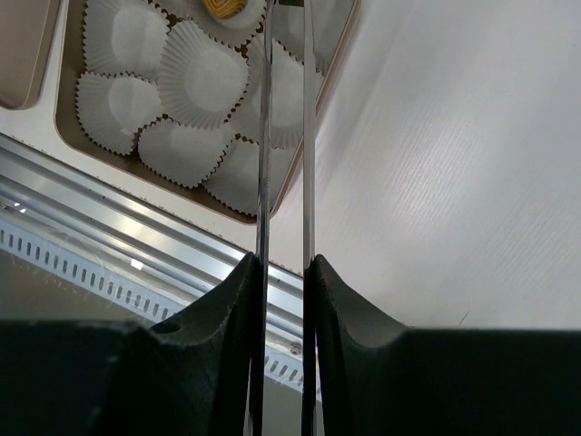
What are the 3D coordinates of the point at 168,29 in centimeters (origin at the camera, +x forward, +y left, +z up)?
(28.0, 9.8, 14.9)

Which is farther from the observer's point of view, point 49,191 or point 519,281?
point 49,191

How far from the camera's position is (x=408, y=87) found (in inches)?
10.62

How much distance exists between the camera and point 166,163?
0.295 m

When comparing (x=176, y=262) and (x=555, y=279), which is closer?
(x=555, y=279)

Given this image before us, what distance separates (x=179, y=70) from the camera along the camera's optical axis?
273mm

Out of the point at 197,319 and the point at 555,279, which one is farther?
the point at 555,279

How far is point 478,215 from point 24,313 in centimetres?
50.3

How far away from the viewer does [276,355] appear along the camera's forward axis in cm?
37.8

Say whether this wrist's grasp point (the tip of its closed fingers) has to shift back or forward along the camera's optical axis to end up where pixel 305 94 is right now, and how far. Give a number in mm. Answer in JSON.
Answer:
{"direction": "forward", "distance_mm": 115}

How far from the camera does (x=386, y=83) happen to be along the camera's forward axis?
271 millimetres

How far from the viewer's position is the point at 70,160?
344 mm

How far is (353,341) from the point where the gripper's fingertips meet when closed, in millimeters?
87

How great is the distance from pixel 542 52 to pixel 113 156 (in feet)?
1.095

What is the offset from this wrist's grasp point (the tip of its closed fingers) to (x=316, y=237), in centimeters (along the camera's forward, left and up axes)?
(17.7, -2.5, 0.0)

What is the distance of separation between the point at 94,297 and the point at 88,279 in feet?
0.074

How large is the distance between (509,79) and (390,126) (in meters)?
0.089

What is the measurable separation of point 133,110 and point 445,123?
0.835ft

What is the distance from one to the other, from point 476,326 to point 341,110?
0.772 ft

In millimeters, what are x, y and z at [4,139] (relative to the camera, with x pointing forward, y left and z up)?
(349, 284, 77)

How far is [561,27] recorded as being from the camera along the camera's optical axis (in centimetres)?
24.1

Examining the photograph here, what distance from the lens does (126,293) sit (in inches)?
15.17

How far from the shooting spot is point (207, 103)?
0.280 metres

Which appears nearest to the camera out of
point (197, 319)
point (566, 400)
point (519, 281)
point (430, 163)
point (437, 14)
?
point (566, 400)

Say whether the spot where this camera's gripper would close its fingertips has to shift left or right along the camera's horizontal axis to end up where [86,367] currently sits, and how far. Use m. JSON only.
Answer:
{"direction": "left", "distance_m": 0.016}

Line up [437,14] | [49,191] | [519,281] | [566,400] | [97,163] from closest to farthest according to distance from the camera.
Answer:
[566,400] → [437,14] → [519,281] → [97,163] → [49,191]

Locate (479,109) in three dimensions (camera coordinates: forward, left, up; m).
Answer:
(0.266, -0.142, 0.082)
